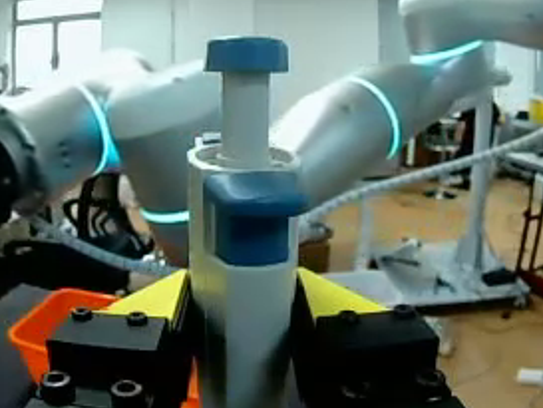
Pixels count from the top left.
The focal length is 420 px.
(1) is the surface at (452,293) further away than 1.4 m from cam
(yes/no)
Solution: yes
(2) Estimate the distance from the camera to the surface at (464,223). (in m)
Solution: 3.40 m
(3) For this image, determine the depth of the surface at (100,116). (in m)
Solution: 0.31 m
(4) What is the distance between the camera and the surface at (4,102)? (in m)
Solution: 0.26 m
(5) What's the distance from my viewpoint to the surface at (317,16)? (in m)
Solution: 4.83 m
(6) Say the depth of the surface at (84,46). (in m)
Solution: 5.06 m
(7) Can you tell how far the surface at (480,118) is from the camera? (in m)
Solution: 2.10 m
